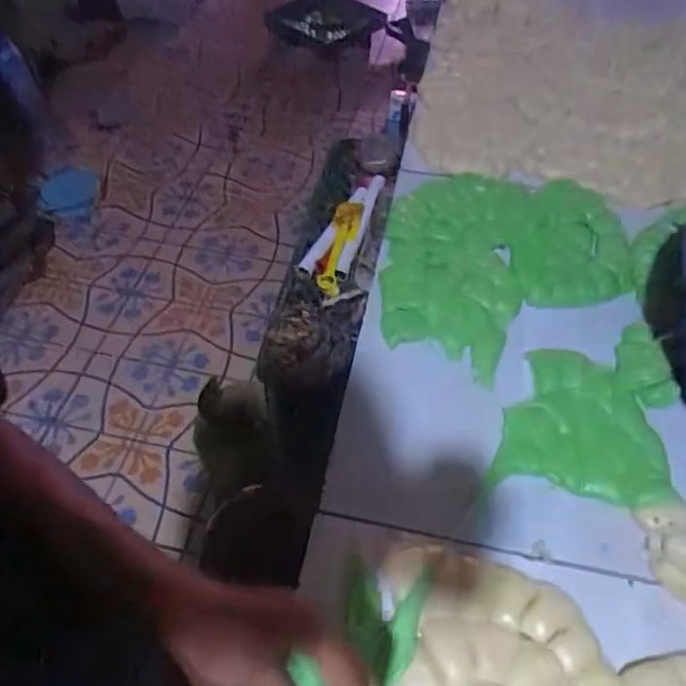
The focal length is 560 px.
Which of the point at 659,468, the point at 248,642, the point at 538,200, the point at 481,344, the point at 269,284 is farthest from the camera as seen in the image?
the point at 269,284

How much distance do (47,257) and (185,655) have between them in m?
2.052

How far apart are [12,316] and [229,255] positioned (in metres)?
0.727

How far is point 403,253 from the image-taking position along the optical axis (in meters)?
0.689

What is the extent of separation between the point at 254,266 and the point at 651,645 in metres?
1.648

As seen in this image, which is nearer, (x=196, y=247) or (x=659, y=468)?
(x=659, y=468)

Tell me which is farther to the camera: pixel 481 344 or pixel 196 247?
pixel 196 247

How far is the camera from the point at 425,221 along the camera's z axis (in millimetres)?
713

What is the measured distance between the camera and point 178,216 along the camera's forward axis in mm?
2188

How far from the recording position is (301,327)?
2.571ft

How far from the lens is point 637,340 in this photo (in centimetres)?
59.9

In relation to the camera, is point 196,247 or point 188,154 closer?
point 196,247

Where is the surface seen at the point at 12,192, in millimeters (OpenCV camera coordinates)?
(-1218, -553, 2064)

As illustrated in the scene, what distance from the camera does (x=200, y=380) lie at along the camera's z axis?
1.673 meters

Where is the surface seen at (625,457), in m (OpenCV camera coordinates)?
(0.268, 0.108, 0.532)

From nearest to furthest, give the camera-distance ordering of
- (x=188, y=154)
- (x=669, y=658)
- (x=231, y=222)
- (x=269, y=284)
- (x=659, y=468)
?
(x=669, y=658) < (x=659, y=468) < (x=269, y=284) < (x=231, y=222) < (x=188, y=154)

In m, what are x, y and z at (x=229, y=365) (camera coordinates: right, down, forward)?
(-0.349, 0.070, 1.729)

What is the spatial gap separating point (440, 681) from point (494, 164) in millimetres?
644

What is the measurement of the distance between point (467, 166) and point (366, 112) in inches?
64.21

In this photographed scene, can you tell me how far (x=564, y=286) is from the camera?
651 mm

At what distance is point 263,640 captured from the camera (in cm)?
30.1

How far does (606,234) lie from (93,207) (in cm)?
191.7

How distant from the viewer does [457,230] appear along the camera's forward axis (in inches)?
27.52
